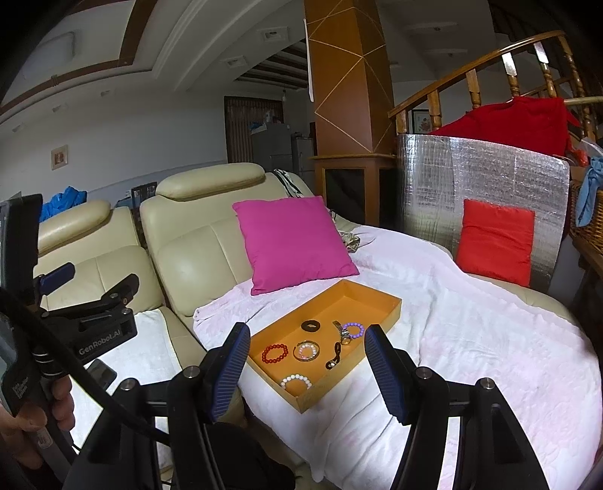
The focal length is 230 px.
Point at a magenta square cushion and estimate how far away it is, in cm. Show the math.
Position in the image: (294, 244)
Endpoints: (246, 248), (336, 230)
Span in the image = sqrt((336 - 246)**2 + (248 - 230)**2) = 92 px
Physical span ~ 35.8 cm
Distance = focal length * physical span / span in the image = 230 * 35.8 / 92 = 89.5 cm
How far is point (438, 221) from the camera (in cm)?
113.9
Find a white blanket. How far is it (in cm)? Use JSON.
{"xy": [459, 325], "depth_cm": 51.1}
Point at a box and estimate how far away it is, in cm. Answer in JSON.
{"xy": [346, 302], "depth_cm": 67.8}
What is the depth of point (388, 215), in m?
1.28
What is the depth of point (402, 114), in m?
1.06
